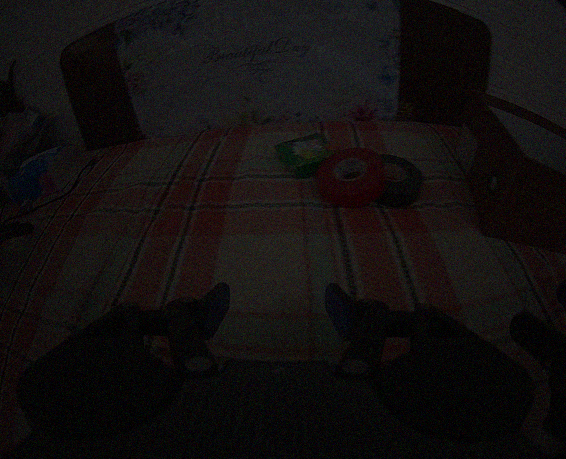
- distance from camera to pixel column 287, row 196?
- Its depth is about 271mm.
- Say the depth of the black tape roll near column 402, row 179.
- Estimated at 258mm.
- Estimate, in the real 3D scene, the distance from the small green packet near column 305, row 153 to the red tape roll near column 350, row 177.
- About 72mm apart.
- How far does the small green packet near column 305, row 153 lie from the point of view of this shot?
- I'd say 294mm.
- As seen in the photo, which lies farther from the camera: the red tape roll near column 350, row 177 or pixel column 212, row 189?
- I think pixel column 212, row 189.
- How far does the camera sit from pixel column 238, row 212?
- It's about 260mm away.
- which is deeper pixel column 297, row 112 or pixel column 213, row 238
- It's pixel column 297, row 112.
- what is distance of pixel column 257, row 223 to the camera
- About 247mm from the camera.
